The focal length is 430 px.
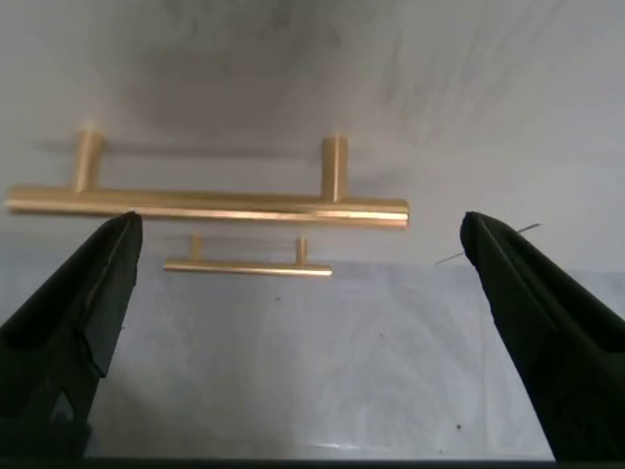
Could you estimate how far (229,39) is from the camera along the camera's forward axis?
0.131 metres

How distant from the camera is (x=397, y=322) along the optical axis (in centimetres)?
58.9

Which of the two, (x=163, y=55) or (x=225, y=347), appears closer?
(x=163, y=55)

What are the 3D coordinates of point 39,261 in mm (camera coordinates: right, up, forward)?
(-388, -38, 570)

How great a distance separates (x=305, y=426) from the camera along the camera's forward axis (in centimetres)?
54.8

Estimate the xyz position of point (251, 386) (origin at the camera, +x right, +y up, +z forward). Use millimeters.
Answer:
(-81, -200, 556)

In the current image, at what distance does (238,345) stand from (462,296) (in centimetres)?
31.2

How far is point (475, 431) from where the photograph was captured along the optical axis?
560 mm

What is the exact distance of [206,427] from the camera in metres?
0.541

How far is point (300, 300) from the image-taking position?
587 millimetres

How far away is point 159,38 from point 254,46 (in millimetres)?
30

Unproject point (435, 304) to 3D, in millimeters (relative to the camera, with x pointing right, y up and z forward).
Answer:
(166, -95, 597)

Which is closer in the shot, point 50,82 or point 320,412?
point 50,82

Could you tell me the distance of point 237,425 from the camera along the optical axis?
0.544 m

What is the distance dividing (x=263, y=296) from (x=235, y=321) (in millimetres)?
52

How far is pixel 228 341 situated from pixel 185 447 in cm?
14.3

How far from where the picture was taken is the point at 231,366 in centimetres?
56.0

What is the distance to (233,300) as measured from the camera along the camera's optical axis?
58.1 centimetres

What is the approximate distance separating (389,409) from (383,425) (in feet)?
0.069

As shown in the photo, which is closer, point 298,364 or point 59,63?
point 59,63

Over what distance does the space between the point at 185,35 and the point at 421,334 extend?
531 mm
